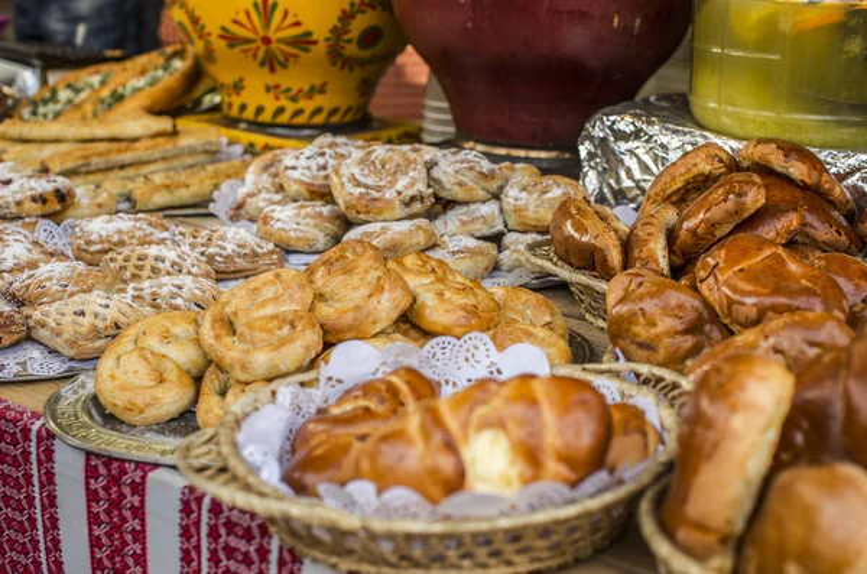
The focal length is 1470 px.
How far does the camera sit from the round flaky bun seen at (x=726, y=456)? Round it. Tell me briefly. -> Close to 75 cm.
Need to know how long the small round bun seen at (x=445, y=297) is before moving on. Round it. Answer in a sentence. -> It comes to about 9 cm.
